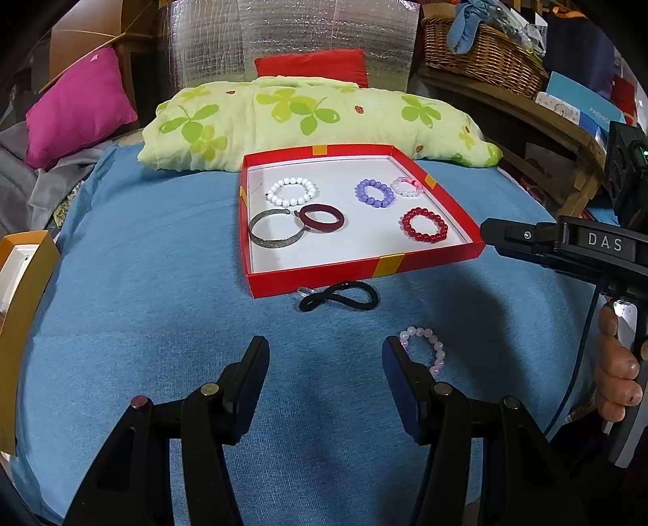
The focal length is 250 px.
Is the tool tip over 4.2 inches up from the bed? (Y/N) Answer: N
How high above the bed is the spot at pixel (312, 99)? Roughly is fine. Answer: 4 inches
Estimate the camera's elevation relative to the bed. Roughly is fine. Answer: 7 inches
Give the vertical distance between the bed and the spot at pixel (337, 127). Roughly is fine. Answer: 2 inches
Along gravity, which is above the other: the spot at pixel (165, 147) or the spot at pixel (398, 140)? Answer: The spot at pixel (165, 147)
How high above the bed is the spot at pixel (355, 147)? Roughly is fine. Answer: 1 inch
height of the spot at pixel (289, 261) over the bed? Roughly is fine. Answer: 0 inches
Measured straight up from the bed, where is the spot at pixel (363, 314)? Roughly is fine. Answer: 0 inches
